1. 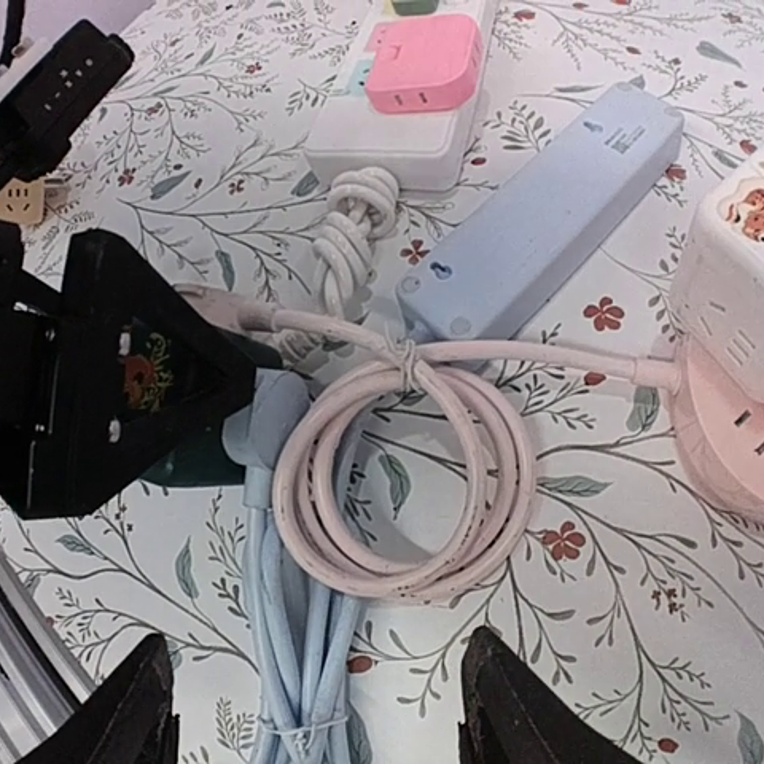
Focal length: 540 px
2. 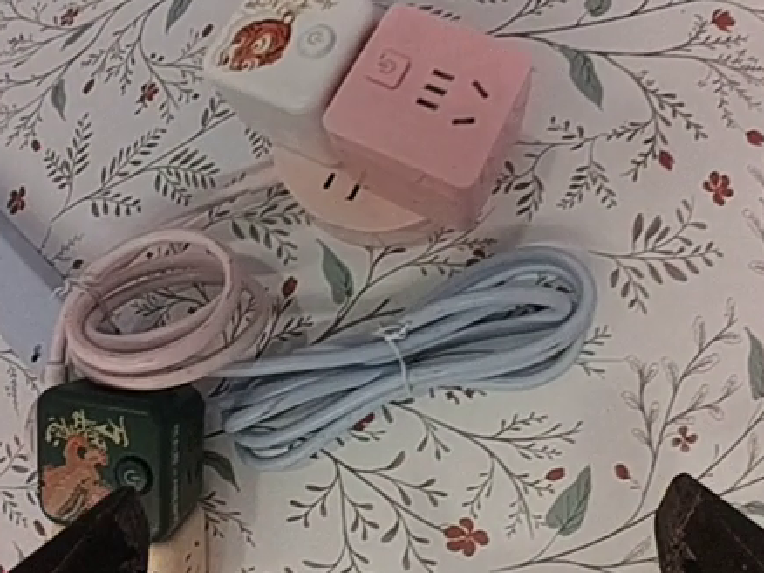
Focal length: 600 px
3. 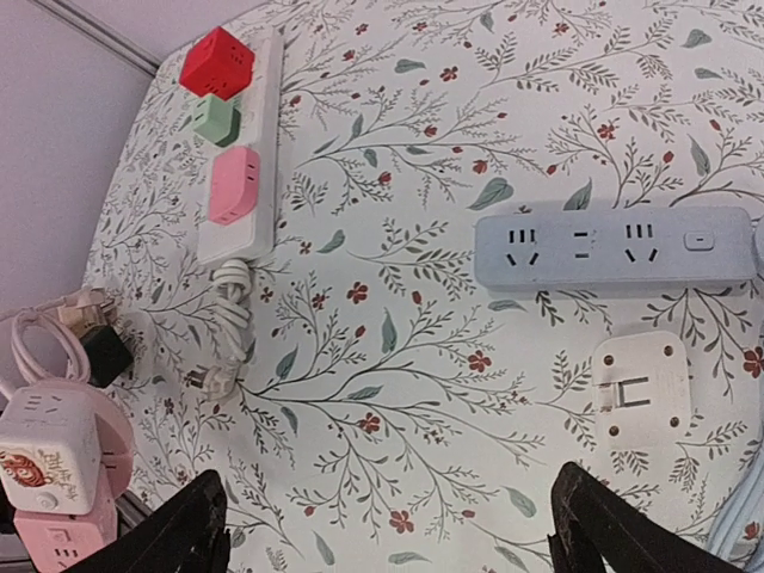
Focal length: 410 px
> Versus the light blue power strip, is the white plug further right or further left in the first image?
right
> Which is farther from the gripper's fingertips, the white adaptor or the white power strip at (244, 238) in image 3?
the white power strip
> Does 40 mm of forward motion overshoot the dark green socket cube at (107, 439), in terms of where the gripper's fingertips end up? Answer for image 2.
no
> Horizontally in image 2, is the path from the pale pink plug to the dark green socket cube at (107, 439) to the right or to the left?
left
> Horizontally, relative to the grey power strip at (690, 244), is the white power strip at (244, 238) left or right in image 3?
left
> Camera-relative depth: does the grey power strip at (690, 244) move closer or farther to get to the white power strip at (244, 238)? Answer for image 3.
farther
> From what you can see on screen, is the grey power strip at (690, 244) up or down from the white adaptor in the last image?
up
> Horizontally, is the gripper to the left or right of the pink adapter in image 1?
left
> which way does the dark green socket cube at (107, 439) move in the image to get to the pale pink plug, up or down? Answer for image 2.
up
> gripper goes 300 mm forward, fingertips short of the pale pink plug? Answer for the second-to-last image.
no
